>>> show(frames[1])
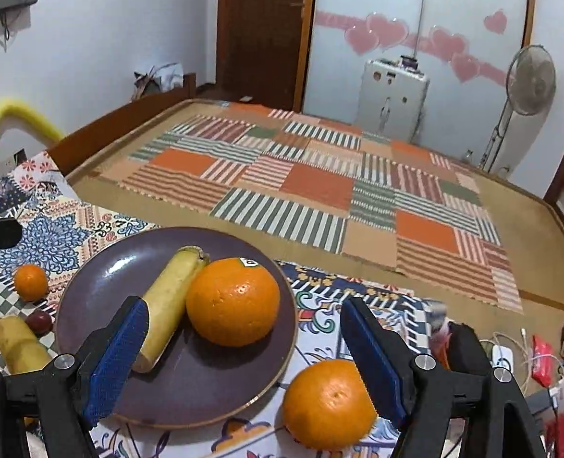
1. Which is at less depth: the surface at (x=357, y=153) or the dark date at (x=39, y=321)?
The dark date at (x=39, y=321) is the nearer one.
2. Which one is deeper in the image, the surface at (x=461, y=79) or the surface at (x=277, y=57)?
The surface at (x=277, y=57), I'd say.
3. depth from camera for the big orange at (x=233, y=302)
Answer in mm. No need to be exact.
It's about 182 millimetres away.
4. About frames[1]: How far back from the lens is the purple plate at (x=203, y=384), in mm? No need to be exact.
The depth is 180 millimetres.
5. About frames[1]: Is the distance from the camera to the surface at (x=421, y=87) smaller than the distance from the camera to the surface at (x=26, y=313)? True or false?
False.
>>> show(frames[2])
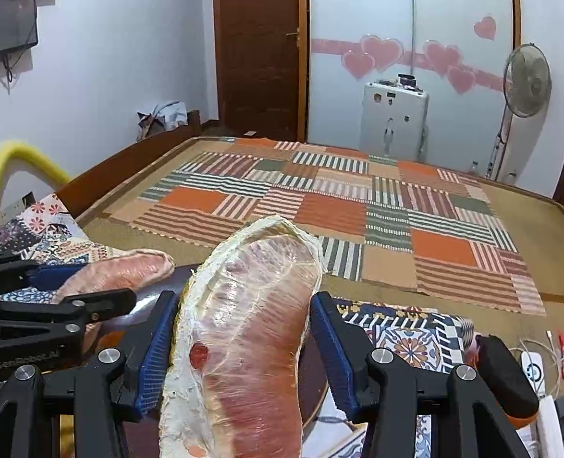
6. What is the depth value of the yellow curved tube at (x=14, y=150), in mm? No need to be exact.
Somewhere near 838 millimetres.
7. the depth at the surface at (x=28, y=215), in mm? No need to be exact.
Maybe 524 millimetres.
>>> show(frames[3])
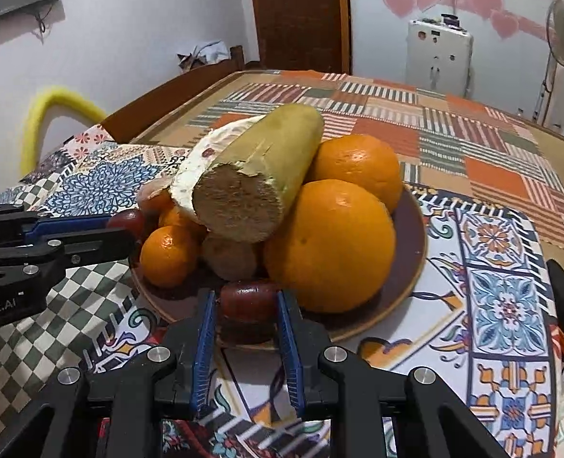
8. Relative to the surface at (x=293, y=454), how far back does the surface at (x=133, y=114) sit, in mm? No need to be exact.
Approximately 631 millimetres.
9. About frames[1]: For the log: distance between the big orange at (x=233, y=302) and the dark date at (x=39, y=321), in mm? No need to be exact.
Around 176 millimetres, point to point.
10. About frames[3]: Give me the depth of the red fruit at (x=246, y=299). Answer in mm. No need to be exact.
It's roughly 110 millimetres from the lens.
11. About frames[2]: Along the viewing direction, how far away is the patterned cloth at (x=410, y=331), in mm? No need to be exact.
It's about 245 millimetres away.
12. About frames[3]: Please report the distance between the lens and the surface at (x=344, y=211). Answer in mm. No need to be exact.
Approximately 122 millimetres.
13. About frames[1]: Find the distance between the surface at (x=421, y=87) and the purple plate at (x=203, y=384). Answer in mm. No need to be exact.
Just about 1637 millimetres.
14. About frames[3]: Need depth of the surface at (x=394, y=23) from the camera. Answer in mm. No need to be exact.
1462 millimetres or so.
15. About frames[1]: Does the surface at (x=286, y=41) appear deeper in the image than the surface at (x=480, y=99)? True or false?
True.
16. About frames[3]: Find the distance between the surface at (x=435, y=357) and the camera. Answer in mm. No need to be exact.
Approximately 136 millimetres.
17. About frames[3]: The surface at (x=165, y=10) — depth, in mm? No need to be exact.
1369 millimetres.
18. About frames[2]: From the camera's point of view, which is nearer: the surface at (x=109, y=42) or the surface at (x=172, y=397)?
It's the surface at (x=172, y=397).
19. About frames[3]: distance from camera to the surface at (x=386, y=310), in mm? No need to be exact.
The camera is 132 millimetres from the surface at (x=386, y=310).
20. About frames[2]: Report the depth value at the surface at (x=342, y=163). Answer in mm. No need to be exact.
It's about 1078 millimetres away.
